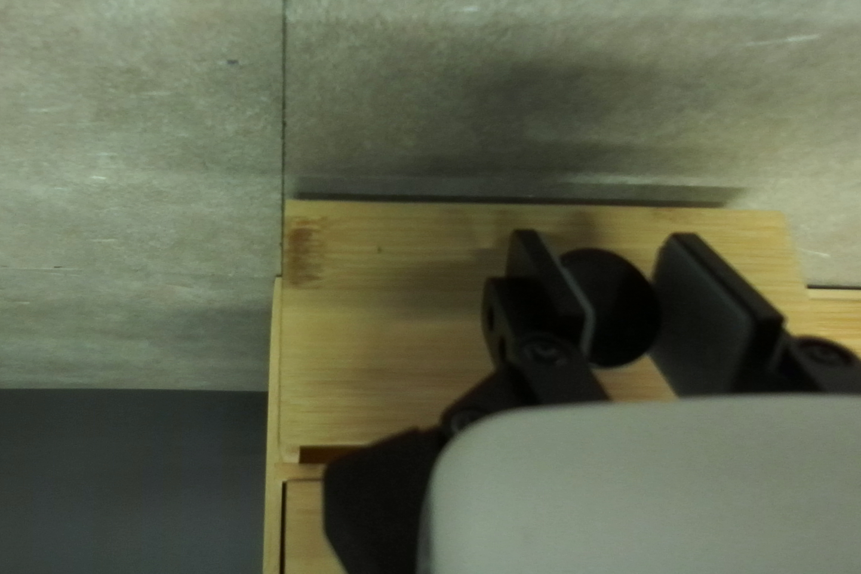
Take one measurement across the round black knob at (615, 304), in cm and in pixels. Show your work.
Actual span ≈ 2.9 cm
Endpoints: (600, 249), (631, 361)
Apparent span = √((631 - 600)² + (361 - 249)²) = 116 px
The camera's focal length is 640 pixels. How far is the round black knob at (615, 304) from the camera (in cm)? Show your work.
Depth = focal length · actual span / apparent span = 640 · 2.9 / 116 = 16.0 cm
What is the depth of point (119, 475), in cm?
55.4
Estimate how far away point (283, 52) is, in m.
0.143
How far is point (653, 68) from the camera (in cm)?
15.0
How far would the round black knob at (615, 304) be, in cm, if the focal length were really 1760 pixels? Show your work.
Depth = focal length · actual span / apparent span = 1760 · 2.9 / 116 = 44.0 cm
